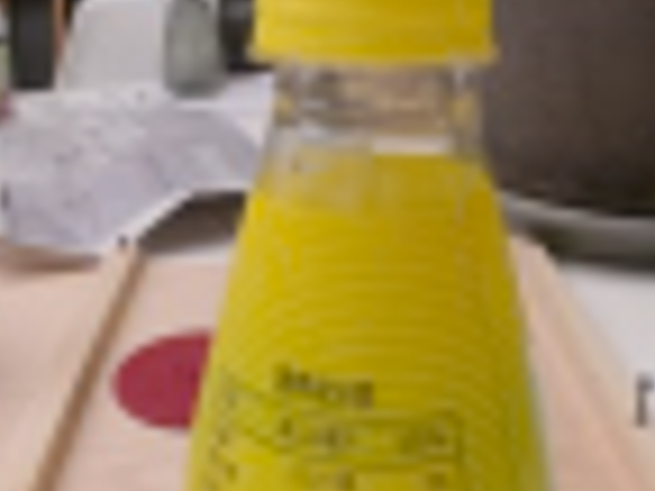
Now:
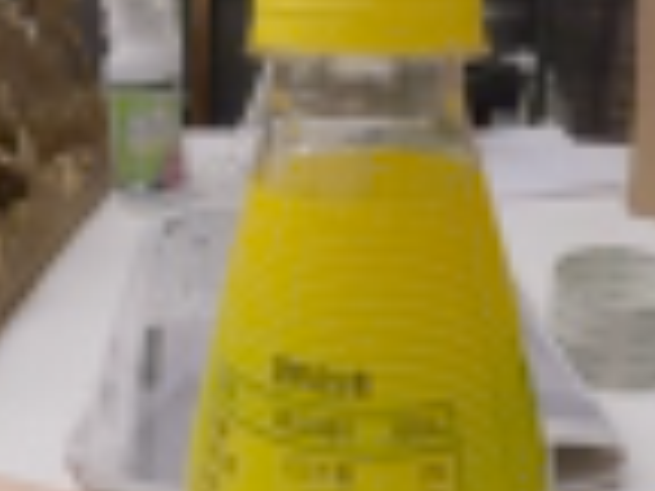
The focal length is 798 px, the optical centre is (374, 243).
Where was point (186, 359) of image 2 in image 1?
[31, 198]
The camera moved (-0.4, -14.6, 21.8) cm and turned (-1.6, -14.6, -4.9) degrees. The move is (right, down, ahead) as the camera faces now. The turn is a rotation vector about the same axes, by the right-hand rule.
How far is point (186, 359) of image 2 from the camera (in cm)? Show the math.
Match in image 1: (31, 198)
Lens distortion: too large to triangulate
Estimated depth ≈ 47.5 cm
